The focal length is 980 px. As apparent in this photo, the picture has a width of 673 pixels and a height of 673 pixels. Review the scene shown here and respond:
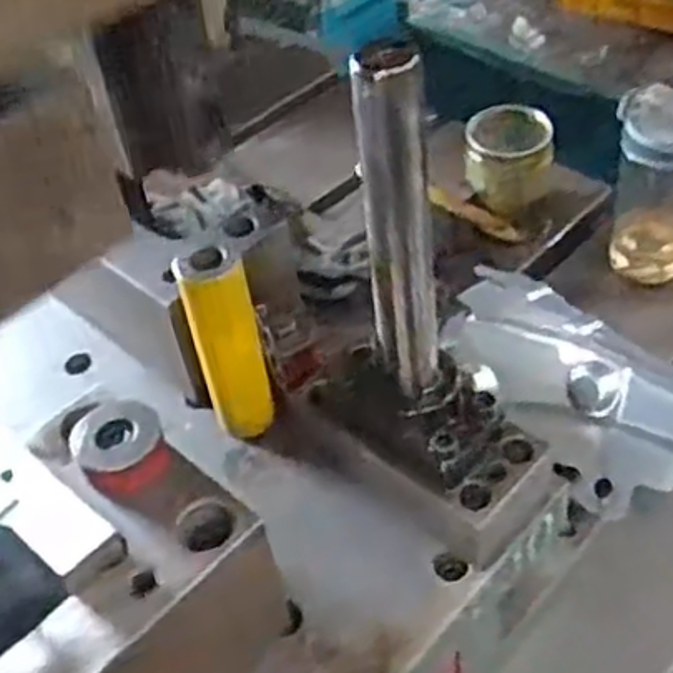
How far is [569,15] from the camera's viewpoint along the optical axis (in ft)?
7.343

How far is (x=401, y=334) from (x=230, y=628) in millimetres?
173

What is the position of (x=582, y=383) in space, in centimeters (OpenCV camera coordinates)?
(17.3, 3.2, 68.6)

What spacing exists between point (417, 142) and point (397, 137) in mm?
10

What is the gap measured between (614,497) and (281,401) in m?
0.230

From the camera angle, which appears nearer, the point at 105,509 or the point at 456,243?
the point at 105,509

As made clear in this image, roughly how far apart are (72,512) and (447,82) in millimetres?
1781

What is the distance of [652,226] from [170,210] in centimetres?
44.7

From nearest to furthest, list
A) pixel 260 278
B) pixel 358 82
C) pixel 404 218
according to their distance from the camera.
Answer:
pixel 358 82, pixel 404 218, pixel 260 278

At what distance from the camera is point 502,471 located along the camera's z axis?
0.556 meters

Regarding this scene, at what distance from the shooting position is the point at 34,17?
8.61 inches

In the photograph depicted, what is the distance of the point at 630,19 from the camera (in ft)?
6.667

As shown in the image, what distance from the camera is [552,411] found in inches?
27.22

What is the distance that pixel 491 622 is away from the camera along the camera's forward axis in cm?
60.6

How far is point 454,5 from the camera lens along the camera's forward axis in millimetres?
2304

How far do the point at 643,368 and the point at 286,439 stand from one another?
25.0cm

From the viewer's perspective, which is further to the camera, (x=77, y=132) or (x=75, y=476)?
(x=75, y=476)

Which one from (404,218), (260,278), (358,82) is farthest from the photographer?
(260,278)

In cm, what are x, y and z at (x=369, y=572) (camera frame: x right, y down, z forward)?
(1.9, 13.4, 56.9)

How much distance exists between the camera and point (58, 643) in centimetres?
45.7

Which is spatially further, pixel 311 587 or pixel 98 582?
pixel 311 587

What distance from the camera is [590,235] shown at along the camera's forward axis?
0.960 metres

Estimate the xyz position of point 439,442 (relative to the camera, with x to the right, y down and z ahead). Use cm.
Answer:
(5.7, 5.8, 54.2)
